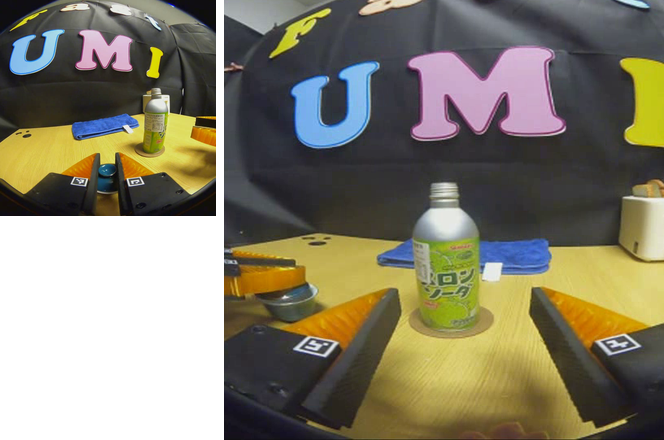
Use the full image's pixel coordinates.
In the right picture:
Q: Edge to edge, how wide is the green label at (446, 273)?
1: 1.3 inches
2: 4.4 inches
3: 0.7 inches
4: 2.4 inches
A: 4
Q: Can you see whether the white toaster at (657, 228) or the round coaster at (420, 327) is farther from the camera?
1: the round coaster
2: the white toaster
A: 2
